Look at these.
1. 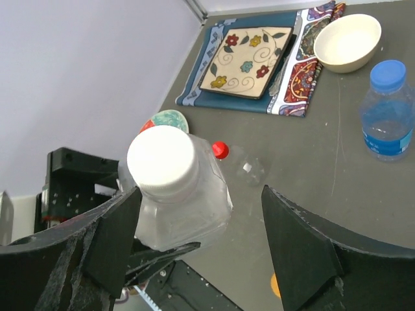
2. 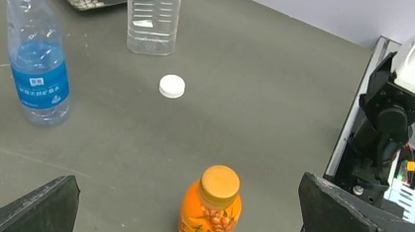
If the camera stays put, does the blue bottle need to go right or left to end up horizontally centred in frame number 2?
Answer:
Right.
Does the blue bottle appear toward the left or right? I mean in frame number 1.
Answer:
Right.
